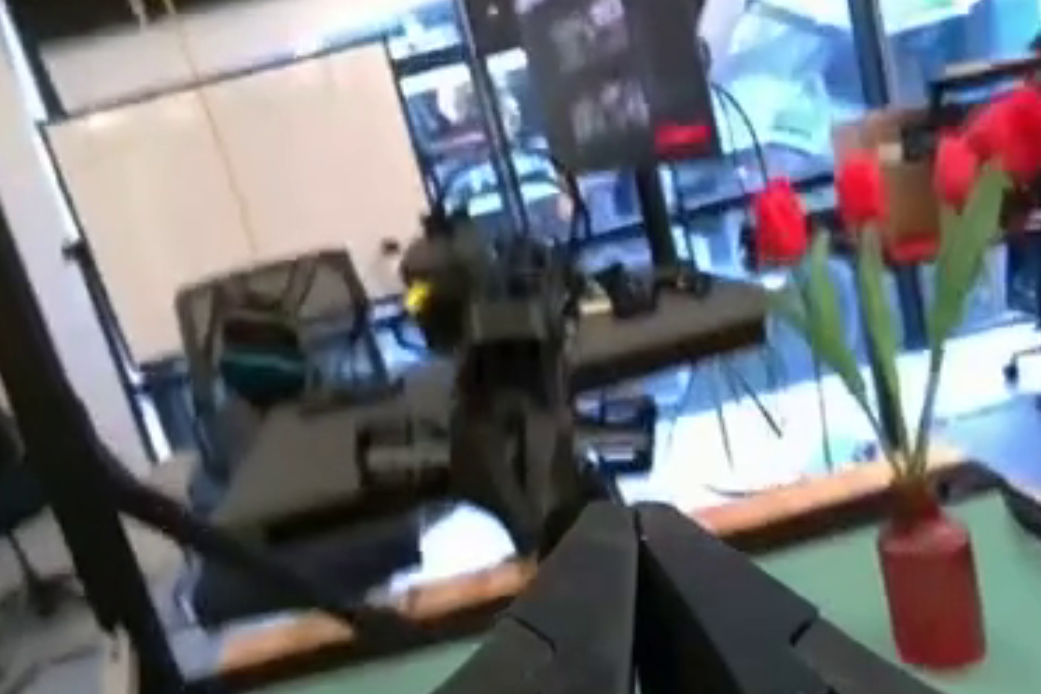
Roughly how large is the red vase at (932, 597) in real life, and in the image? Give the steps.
Physical span ≈ 11.6 cm
Opposite edges: (915, 492), (944, 666)
Apparent span = √((944 − 915)² + (666 − 492)²) = 176 px
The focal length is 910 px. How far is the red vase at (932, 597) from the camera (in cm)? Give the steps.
Depth = focal length × physical span / apparent span = 910 × 11.6 / 176 = 60.0 cm
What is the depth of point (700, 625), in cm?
7.5
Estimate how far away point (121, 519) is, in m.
0.719
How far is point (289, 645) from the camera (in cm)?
83.0
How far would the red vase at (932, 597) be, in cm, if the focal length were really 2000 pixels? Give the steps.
Depth = focal length × physical span / apparent span = 2000 × 11.6 / 176 = 131.8 cm
